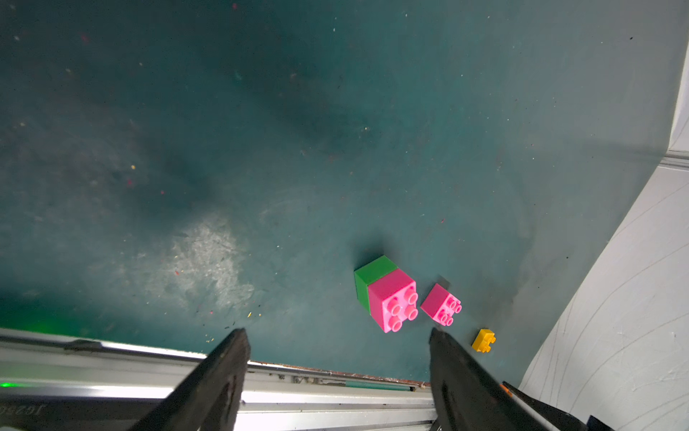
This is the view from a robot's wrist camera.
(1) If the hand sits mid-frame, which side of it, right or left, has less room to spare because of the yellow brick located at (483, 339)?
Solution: Right
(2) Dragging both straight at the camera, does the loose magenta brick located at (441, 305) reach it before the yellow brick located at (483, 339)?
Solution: Yes
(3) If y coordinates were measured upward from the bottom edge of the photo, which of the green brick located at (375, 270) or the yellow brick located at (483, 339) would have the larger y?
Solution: The green brick
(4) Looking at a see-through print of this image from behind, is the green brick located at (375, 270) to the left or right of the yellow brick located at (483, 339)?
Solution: Right
